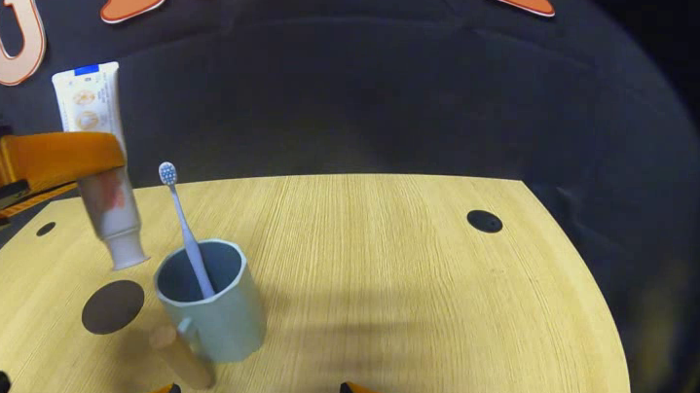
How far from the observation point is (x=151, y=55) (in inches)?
14.16

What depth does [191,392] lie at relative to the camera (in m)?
0.19

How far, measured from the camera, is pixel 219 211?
1.488 feet

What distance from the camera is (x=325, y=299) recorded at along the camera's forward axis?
0.976 feet

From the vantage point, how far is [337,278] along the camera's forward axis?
1.066 ft

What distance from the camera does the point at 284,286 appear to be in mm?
314

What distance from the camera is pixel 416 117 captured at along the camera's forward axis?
0.45 meters

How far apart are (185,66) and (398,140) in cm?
33.9

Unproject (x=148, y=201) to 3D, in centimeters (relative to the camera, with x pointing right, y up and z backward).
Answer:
(-37.3, 0.3, -50.0)

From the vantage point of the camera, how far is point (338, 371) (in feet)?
0.73

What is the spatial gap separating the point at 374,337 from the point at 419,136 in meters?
0.34

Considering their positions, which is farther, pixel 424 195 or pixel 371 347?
pixel 424 195

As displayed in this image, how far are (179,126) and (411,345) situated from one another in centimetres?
48.2

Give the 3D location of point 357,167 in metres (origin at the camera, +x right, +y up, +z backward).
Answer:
(0.014, 0.053, -0.514)

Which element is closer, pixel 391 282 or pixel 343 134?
pixel 391 282

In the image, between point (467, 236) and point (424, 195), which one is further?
point (424, 195)

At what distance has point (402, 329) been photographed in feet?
0.87

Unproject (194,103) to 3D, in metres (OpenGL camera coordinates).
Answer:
(-0.224, 0.176, -0.424)

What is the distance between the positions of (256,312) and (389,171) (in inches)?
14.01

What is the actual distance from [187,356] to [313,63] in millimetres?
411

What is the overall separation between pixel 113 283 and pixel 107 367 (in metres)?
0.15
